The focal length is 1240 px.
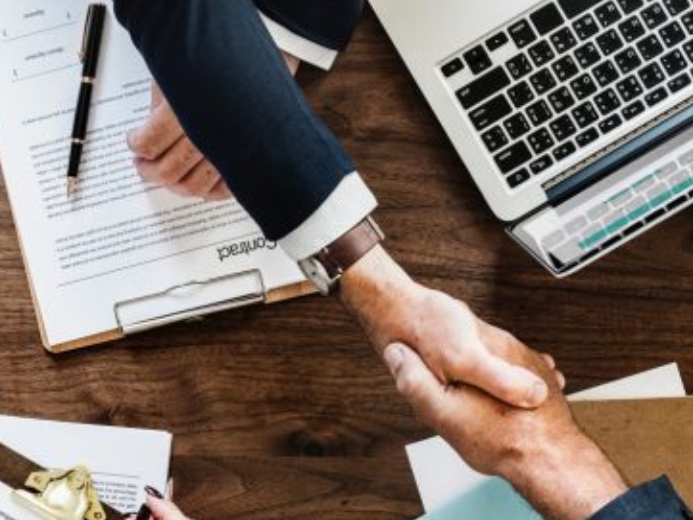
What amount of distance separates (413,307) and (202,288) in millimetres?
243

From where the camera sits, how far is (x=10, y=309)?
1284 mm

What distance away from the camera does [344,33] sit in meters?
1.19

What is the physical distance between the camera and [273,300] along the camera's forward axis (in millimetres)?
1261

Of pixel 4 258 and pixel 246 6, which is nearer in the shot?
pixel 246 6

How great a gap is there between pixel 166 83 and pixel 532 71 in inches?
14.3

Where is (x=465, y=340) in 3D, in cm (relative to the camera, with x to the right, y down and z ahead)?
(11, 7, 110)

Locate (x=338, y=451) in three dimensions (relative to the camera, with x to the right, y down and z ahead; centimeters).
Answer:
(-1, 20, 128)

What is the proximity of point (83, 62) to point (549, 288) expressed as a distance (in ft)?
1.74

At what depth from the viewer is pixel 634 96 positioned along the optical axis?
120 centimetres

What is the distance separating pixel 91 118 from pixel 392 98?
1.01ft

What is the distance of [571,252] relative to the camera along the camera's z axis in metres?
1.21

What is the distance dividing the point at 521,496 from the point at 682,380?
0.80 feet

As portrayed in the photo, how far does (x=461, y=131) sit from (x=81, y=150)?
1.27 feet

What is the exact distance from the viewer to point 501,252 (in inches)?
49.9

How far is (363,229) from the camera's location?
1.11 m

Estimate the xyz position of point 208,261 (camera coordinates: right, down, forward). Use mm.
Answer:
(-141, 2, 1260)

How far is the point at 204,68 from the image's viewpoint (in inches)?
41.6

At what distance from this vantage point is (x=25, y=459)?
128cm
